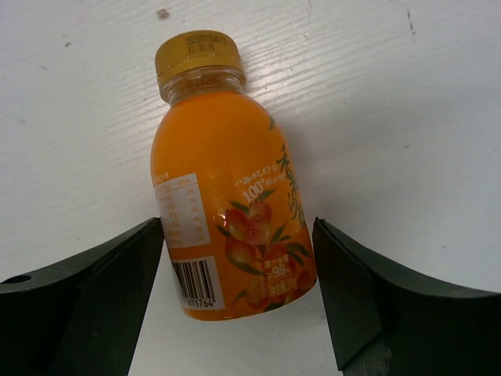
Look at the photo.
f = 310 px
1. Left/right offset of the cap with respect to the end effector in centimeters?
Left 1.4 centimetres
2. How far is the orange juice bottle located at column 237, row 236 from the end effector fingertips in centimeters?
4.1 centimetres
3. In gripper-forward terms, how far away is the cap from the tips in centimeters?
3.8 centimetres
